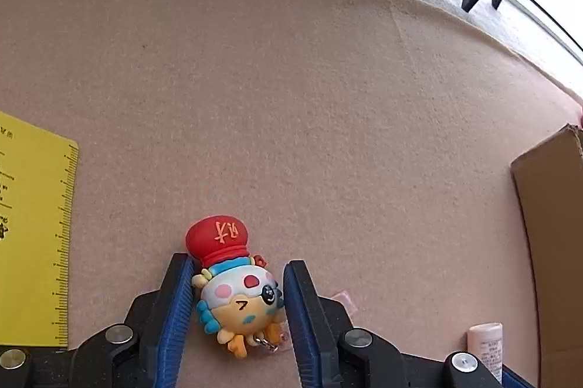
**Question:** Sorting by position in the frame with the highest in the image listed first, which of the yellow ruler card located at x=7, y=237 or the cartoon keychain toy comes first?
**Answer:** The yellow ruler card.

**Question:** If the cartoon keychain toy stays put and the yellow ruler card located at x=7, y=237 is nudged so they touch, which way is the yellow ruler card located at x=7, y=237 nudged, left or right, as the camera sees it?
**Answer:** Right.

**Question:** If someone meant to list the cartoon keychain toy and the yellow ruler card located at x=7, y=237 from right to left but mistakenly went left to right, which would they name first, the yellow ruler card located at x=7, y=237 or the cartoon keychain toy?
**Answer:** The yellow ruler card.

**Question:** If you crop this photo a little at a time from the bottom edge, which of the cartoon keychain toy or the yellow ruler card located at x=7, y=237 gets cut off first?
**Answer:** The cartoon keychain toy.

